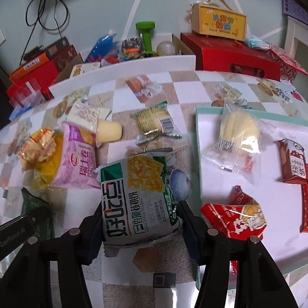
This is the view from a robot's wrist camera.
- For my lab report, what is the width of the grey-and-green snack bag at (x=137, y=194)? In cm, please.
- 4.8 cm
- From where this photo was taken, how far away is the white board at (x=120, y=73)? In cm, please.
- 31.7 cm
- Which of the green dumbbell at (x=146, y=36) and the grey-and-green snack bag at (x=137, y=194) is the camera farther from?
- The green dumbbell
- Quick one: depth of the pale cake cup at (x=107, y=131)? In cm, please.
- 20.4 cm
